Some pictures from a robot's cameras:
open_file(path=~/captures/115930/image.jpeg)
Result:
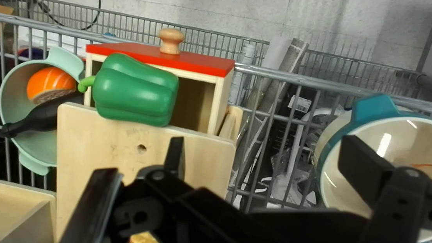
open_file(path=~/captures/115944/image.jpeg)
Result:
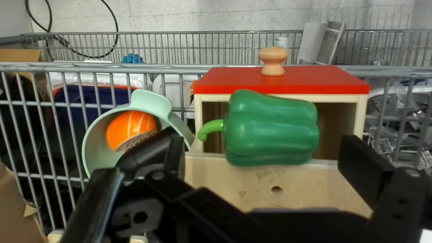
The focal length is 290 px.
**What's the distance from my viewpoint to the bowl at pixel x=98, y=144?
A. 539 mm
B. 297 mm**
B.

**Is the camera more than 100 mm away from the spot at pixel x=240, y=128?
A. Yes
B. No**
A.

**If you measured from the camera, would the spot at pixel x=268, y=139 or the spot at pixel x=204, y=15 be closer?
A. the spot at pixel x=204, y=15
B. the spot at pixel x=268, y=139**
B.

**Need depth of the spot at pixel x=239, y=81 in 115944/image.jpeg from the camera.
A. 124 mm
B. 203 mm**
B.

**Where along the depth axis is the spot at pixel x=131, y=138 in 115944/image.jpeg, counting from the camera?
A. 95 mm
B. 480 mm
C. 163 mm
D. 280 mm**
D.

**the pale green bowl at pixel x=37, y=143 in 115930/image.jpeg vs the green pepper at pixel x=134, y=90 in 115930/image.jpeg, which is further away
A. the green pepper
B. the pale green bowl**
B.

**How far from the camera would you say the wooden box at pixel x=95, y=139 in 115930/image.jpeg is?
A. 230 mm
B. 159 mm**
A.

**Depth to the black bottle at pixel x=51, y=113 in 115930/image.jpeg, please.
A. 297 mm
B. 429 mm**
A.

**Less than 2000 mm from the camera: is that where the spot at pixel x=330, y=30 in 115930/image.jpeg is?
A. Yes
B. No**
A.

